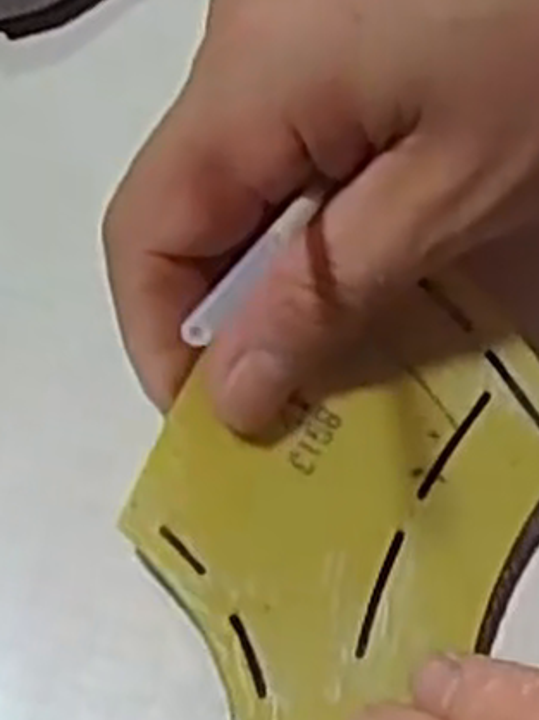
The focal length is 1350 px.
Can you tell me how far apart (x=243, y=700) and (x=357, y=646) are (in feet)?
0.072

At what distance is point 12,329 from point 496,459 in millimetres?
103

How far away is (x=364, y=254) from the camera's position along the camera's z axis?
0.765 feet

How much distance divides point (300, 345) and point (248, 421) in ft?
0.058

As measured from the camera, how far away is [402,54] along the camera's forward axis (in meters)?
0.216

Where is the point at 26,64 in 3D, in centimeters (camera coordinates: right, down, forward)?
(-5.7, -7.0, 31.7)

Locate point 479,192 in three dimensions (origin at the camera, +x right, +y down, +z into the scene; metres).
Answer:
(0.036, -0.029, 0.228)

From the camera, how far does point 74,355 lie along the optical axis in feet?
0.911

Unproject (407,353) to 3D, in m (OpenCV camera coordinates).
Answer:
(0.027, -0.001, 0.260)

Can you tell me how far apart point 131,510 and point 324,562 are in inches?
1.42

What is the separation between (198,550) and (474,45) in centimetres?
10.2

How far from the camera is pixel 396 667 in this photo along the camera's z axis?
9.51 inches

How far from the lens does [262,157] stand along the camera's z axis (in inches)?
8.87

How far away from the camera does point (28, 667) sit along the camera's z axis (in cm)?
25.4

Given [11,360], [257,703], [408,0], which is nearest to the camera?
[408,0]

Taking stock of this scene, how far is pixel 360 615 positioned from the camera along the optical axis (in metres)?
0.246

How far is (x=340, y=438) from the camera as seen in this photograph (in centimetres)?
25.5

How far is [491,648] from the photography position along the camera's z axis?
0.246m

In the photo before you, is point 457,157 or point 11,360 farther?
point 11,360

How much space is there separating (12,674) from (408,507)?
0.078m

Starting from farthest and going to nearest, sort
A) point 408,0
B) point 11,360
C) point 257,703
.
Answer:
point 11,360
point 257,703
point 408,0

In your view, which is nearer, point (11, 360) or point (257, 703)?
point (257, 703)
